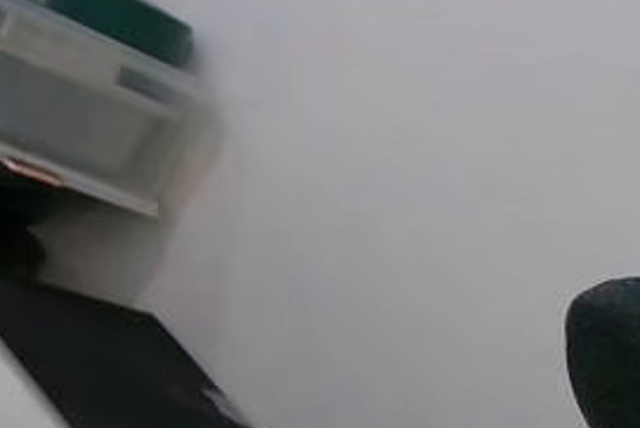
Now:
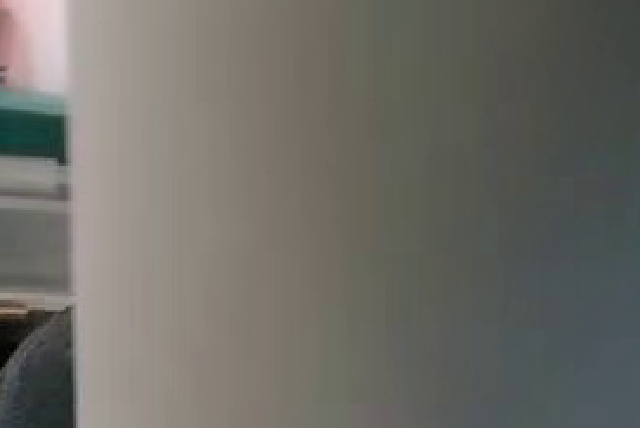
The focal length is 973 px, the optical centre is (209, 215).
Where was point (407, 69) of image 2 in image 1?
out of view
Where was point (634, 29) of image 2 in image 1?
out of view
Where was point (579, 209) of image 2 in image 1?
out of view
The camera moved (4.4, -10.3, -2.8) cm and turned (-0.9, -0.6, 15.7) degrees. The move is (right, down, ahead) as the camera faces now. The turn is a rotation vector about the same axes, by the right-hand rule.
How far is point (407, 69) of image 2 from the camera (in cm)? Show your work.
Match in image 1: out of view, so can't triangulate
Depth ≈ 5.3 cm
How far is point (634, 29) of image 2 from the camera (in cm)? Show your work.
Match in image 1: out of view, so can't triangulate
Depth ≈ 4.9 cm
